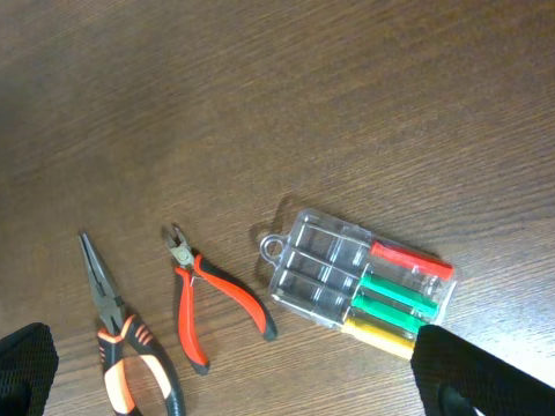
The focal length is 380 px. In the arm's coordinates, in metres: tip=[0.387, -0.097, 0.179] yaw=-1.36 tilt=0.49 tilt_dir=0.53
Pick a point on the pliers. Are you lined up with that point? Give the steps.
Pliers: at (124, 328)
Going straight down, the gripper lands at: (276, 263)
Gap right in the picture ≈ -0.114 m
Gap up in the picture ≈ -0.050 m
Picture right, in the arm's axes = (cos(yaw), sin(yaw)) = (cos(-1.36), sin(-1.36)) = (0.209, -0.978)
Picture up, in the arm's axes = (-sin(yaw), cos(yaw)) = (0.978, 0.209)
Move = gap right × picture right + gap up × picture up = -0.114 × (0.209, -0.978) + (-0.050) × (0.978, 0.209) = (-0.073, 0.101) m
Target = tip + move = (0.387, -0.097) + (-0.073, 0.101) = (0.314, 0.004) m
Length of the move = √((-0.073)² + 0.101²) = 0.125 m
Lined up (within 0.02 m)? 0.125 ≥ 0.02, so no
